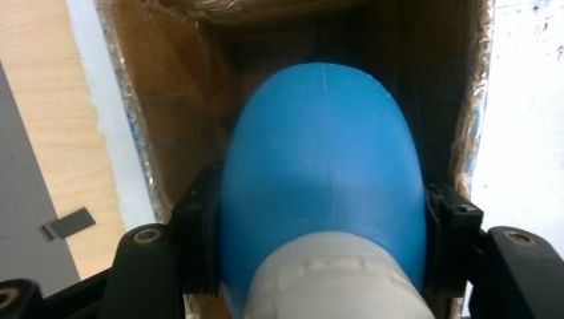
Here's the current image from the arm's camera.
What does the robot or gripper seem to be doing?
It seems to be holding an object over or inside an open box, either picking it up or putting it in.
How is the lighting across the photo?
It is uneven, with a very bright area on the right and dark shadows in the middle.
Is the camera closer to the point at (250, 245) than to the point at (156, 153)? Return a boolean.
True
Estimate the distance from the camera to the blue bottle at (322, 166).
7.2 cm.
How far is the point at (156, 140) from me, looking through this camera?
9.4 cm.
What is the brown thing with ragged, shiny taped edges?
It looks like an open cardboard box.
